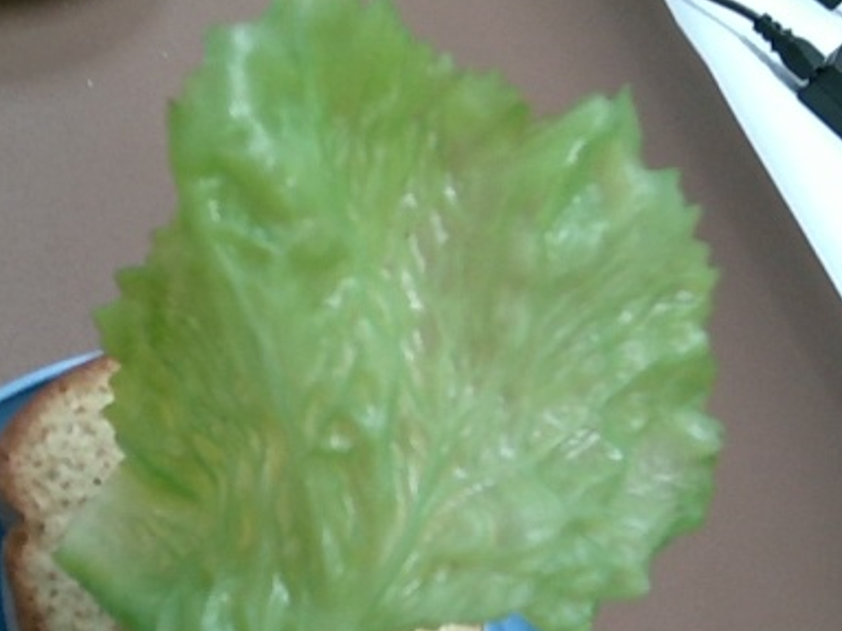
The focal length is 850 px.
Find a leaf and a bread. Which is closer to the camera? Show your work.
Leaf: pixel (412, 383), depth ~ 12.2 cm
Bread: pixel (60, 629), depth ~ 16.9 cm
Depths: 12.2 < 16.9
Answer: leaf
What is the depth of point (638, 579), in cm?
13.4
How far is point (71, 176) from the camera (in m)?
0.270
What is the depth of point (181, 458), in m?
0.134
